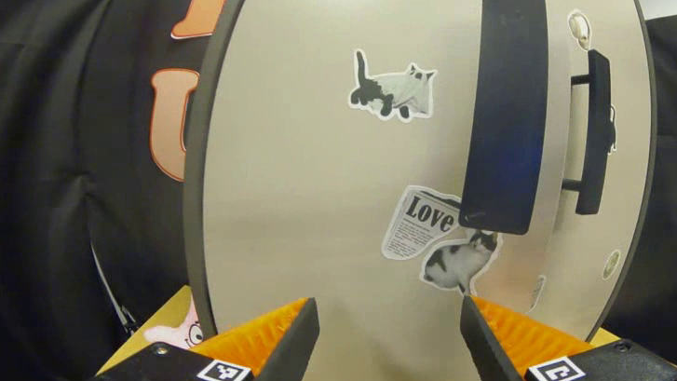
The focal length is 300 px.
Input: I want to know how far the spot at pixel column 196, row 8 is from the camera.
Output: ~0.561 metres
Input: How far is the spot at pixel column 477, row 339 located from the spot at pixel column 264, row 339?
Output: ~0.091 metres
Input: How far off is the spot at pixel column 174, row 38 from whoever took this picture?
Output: ~0.570 metres
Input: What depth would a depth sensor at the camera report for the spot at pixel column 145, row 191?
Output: ~0.640 metres
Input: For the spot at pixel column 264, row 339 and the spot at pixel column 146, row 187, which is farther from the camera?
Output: the spot at pixel column 146, row 187
